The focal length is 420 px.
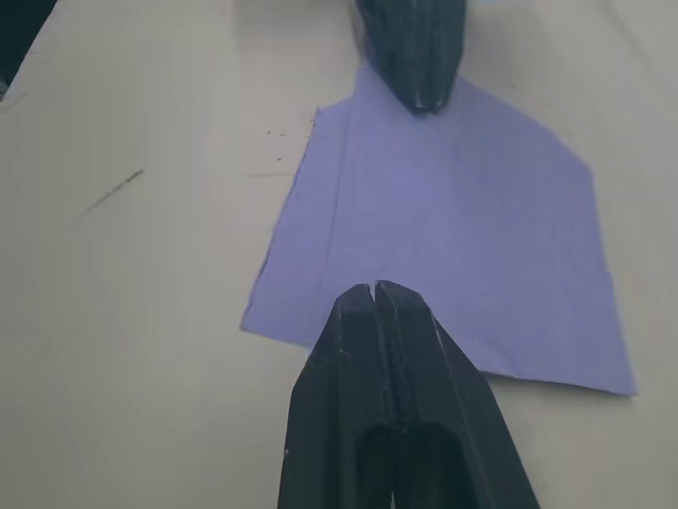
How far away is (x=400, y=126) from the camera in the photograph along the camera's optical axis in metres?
0.128

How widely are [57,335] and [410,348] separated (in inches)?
3.20

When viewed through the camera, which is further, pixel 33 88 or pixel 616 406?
pixel 33 88

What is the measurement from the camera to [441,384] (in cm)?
6.3

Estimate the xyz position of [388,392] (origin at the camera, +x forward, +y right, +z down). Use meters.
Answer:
(0.063, 0.007, 0.021)

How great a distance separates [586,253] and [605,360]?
0.030m

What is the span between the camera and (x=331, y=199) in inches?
4.50

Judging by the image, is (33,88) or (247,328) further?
(33,88)

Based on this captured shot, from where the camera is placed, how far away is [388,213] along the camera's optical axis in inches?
4.46

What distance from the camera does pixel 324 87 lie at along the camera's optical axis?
0.141 m

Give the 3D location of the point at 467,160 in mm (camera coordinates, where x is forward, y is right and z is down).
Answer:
(127, 39, -28)

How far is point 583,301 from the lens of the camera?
0.108m

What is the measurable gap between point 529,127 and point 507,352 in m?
0.081

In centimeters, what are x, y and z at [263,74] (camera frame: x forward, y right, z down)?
(14.2, -2.6, -6.1)

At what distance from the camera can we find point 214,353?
94mm

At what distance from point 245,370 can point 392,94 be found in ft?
0.311

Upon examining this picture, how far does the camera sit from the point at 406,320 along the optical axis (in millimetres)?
73

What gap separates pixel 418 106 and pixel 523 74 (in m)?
0.051

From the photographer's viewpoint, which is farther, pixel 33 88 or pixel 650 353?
pixel 33 88

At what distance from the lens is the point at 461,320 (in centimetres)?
10.2
